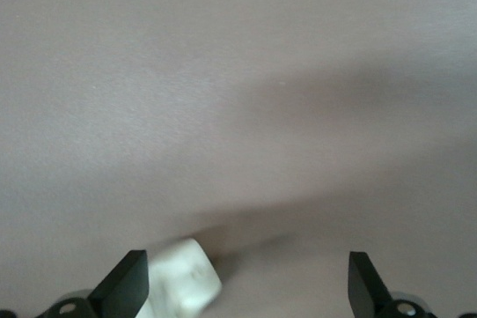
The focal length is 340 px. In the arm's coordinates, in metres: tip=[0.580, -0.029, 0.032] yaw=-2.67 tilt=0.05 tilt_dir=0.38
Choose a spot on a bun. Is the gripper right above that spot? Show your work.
Bun: pixel (174, 297)
Where the gripper would land: (254, 245)
Error right in the picture ~ -0.039 m
Error up in the picture ~ -0.016 m
Picture right, in the arm's axes = (cos(yaw), sin(yaw)) = (cos(-2.67), sin(-2.67)) = (-0.891, -0.454)
Picture up, in the arm's axes = (-sin(yaw), cos(yaw)) = (0.454, -0.891)
Move = error right * picture right + error up * picture up = -0.039 * (-0.891, -0.454) + (-0.016) * (0.454, -0.891) = (0.027, 0.032) m
New position = tip + move = (0.580, -0.029) + (0.027, 0.032) = (0.607, 0.003) m
Length of the move = sqrt(0.027**2 + 0.032**2) = 0.042 m
Lined up (within 0.02 m)? 0.042 >= 0.02, so no
